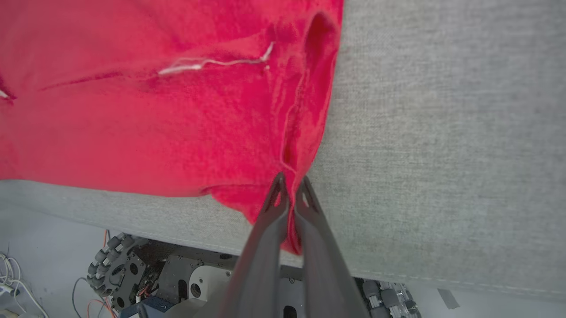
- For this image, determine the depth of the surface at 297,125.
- approx. 100 millimetres
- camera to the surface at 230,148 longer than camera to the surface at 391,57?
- yes
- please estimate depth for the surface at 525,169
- approx. 87 millimetres
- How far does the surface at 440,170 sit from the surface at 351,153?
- approx. 40 millimetres
